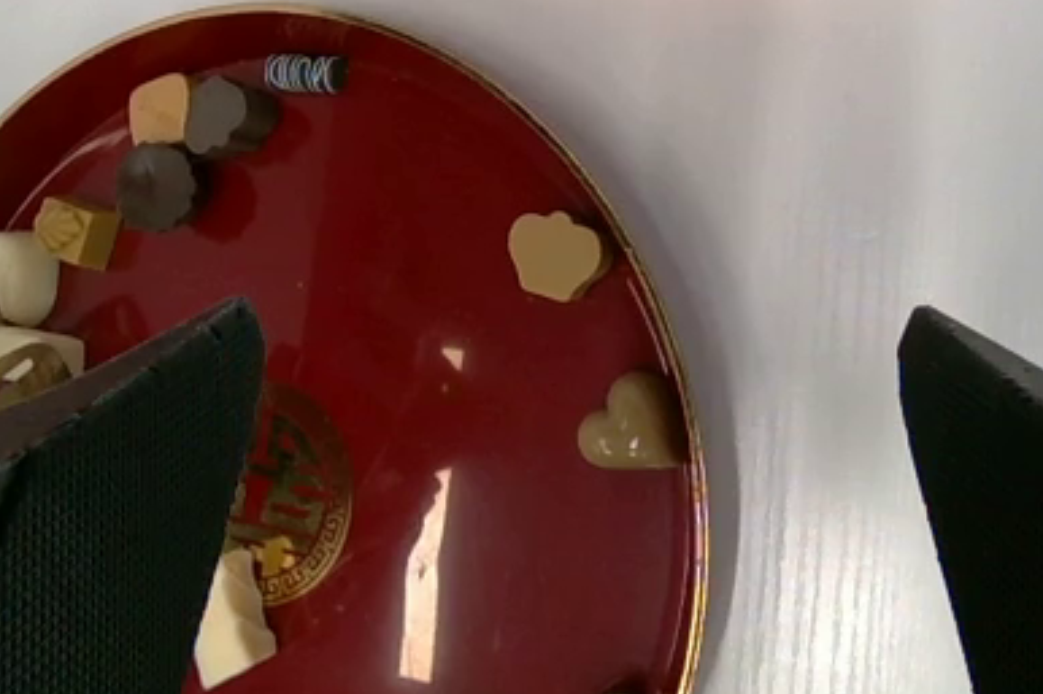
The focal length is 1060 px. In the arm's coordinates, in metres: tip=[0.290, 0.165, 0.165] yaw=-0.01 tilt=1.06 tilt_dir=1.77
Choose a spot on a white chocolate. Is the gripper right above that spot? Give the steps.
White chocolate: pixel (6, 265)
Spot straight below the gripper: (773, 354)
Offset right in the image ≈ -0.255 m
Offset up in the image ≈ 0.027 m
Image right, in the arm's axes = (cos(yaw), sin(yaw)) = (cos(-0.01), sin(-0.01)) = (1.000, -0.010)
Image up, in the arm's axes = (-sin(yaw), cos(yaw)) = (0.010, 1.000)
Move = offset right · image right + offset up · image up = -0.255 · (1.000, -0.010) + 0.027 · (0.010, 1.000) = (-0.255, 0.030) m
New position = tip + move = (0.290, 0.165) + (-0.255, 0.030) = (0.035, 0.195) m
Distance to move = √((-0.255)² + 0.030²) = 0.257 m
Lined up (within 0.02 m)? 0.257 ≥ 0.02, so no
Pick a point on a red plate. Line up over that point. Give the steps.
Red plate: pixel (503, 581)
Spot straight below the gripper: (773, 354)
Offset right in the image ≈ -0.077 m
Offset up in the image ≈ -0.066 m
Image right, in the arm's axes = (cos(yaw), sin(yaw)) = (cos(-0.01), sin(-0.01)) = (1.000, -0.010)
Image up, in the arm's axes = (-sin(yaw), cos(yaw)) = (0.010, 1.000)
Move = offset right · image right + offset up · image up = -0.077 · (1.000, -0.010) + (-0.066) · (0.010, 1.000) = (-0.078, -0.065) m
New position = tip + move = (0.290, 0.165) + (-0.078, -0.065) = (0.212, 0.100) m
Distance to move = √((-0.078)² + (-0.065)²) = 0.102 m
Lined up to begin with (within 0.02 m)? 0.102 ≥ 0.02, so no
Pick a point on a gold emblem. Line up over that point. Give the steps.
Gold emblem: pixel (295, 492)
Spot straight below the gripper: (773, 354)
Offset right in the image ≈ -0.149 m
Offset up in the image ≈ -0.044 m
Image right, in the arm's axes = (cos(yaw), sin(yaw)) = (cos(-0.01), sin(-0.01)) = (1.000, -0.010)
Image up, in the arm's axes = (-sin(yaw), cos(yaw)) = (0.010, 1.000)
Move = offset right · image right + offset up · image up = -0.149 · (1.000, -0.010) + (-0.044) · (0.010, 1.000) = (-0.149, -0.043) m
New position = tip + move = (0.290, 0.165) + (-0.149, -0.043) = (0.141, 0.122) m
Distance to move = √((-0.149)² + (-0.043)²) = 0.155 m
Lined up to begin with (within 0.02 m)? 0.155 ≥ 0.02, so no
